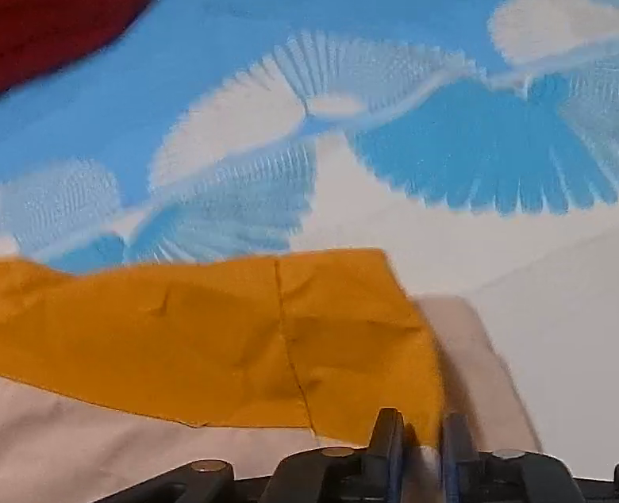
i need the depth for the surface at (42,205)
Use centimetres.

49.2

i need the depth for the surface at (317,232)
Use centimetres.

34.2

i need the depth for the surface at (59,482)
Use centimetres.

15.0

i need the depth for the surface at (87,328)
Use centimetres.

17.1

